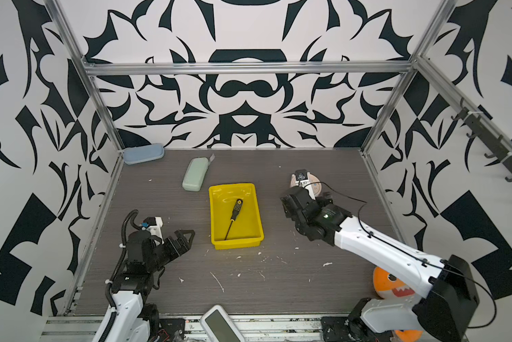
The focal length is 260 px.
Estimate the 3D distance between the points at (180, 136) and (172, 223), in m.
0.44
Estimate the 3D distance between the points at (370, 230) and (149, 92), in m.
0.92
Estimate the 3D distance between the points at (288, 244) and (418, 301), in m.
0.46
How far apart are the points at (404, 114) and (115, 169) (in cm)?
129.0
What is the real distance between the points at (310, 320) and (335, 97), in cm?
83.9
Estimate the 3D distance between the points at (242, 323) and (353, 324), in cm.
31.3
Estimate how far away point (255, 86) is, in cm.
103.1
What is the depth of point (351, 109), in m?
1.12
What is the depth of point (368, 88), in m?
1.04
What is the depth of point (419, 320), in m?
0.46
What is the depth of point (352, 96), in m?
1.07
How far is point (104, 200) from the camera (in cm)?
112.3
